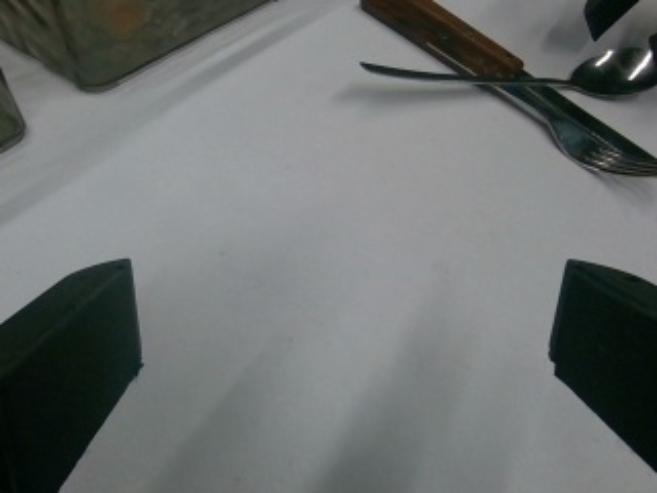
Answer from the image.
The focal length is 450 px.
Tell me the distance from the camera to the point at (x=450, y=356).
approx. 145 millimetres

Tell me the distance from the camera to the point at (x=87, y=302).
approx. 70 millimetres

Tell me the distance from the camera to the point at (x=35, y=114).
approx. 182 millimetres

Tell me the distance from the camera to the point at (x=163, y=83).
approx. 207 millimetres

